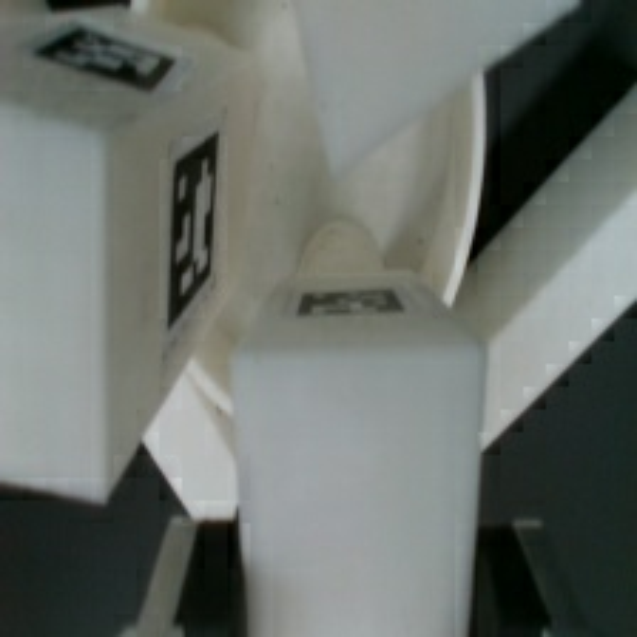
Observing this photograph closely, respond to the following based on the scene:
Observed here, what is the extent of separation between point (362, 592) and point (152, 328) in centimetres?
4.7

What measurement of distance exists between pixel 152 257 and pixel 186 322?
2.0 centimetres

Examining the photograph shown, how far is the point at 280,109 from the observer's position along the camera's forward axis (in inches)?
5.78

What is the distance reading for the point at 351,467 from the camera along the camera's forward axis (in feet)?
0.215

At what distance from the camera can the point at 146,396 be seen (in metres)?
0.085

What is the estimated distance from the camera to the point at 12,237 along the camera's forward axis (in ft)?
0.215

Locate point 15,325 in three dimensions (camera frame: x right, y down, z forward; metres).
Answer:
(-0.047, 0.001, 0.069)

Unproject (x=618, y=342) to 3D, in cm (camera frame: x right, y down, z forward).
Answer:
(11.7, 0.7, 17.8)

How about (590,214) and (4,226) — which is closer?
(4,226)

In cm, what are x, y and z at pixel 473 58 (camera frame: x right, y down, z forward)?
(2.1, -2.0, 6.3)

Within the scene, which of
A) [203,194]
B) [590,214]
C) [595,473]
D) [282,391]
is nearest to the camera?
[282,391]

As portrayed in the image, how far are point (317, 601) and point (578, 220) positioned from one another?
11.6 cm

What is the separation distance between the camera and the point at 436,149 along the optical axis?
14.8 cm

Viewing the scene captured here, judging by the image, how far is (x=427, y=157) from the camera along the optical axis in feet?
0.491

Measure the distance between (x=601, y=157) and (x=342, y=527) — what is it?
12.9 cm

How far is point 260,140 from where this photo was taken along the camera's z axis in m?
0.149

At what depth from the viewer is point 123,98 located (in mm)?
76

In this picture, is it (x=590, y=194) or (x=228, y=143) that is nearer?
(x=228, y=143)

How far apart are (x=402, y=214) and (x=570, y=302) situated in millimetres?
54

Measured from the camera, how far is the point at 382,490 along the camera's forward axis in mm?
66

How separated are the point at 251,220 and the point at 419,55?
100 millimetres

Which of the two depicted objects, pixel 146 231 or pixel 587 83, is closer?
pixel 146 231

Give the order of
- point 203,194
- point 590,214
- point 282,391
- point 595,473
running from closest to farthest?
point 282,391
point 203,194
point 590,214
point 595,473
